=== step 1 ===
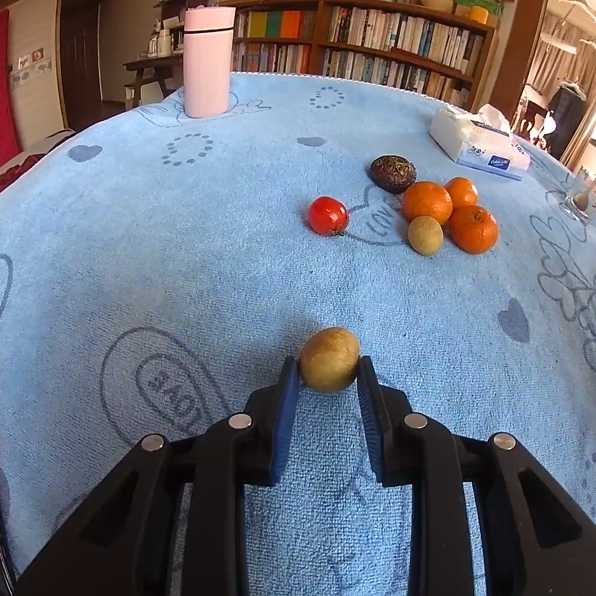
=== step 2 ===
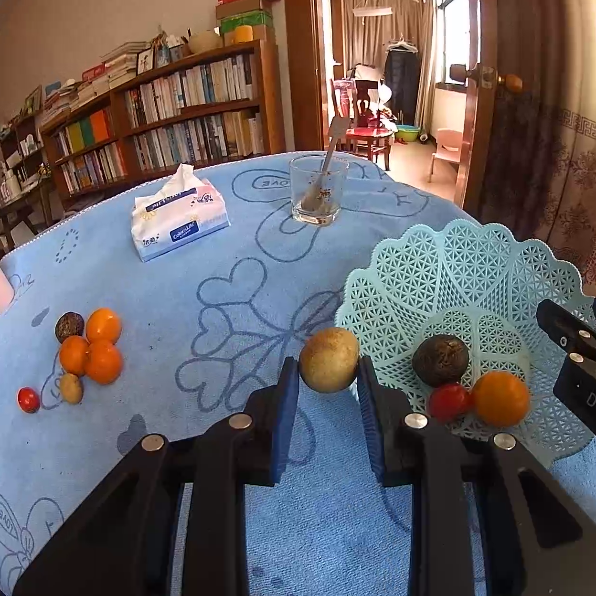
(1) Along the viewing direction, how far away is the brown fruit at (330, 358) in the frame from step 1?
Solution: roughly 11.1 centimetres
